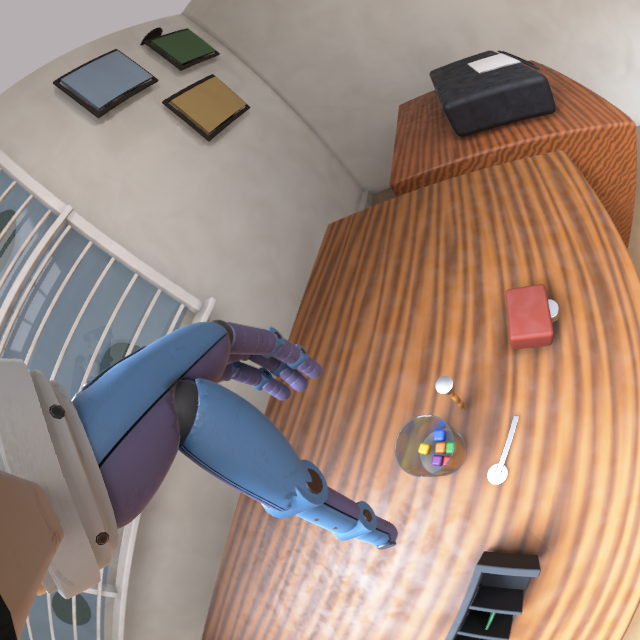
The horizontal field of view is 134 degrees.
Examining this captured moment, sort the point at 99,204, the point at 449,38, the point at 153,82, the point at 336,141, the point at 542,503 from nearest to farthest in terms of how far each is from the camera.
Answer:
the point at 542,503
the point at 99,204
the point at 153,82
the point at 449,38
the point at 336,141

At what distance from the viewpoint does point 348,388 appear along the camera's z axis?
670 millimetres

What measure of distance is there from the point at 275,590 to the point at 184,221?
59.96 inches

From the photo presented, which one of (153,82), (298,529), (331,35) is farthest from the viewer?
(331,35)

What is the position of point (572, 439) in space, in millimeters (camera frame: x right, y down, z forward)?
(423, 200, 287)

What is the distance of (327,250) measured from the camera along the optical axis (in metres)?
1.075

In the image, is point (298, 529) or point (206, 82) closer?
point (298, 529)

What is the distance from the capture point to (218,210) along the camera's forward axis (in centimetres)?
136.5

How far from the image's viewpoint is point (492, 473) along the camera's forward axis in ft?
1.165

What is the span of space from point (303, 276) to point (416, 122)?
1215mm

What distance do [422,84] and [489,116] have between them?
130.0 cm

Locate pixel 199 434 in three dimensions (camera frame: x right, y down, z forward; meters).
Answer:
(-0.037, 0.035, 0.073)

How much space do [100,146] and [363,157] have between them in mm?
2166

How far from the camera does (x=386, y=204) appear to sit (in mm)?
977

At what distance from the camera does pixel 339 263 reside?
0.973m

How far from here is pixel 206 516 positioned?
106.0cm

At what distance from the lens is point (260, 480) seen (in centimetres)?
7.9

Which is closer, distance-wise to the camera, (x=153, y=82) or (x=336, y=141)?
(x=153, y=82)

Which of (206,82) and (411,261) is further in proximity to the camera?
(206,82)

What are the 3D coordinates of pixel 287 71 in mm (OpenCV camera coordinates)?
(-270, -2067, 1599)

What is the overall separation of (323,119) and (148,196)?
173.4cm

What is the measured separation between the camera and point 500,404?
0.413m

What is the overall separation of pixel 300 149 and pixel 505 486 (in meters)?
2.397
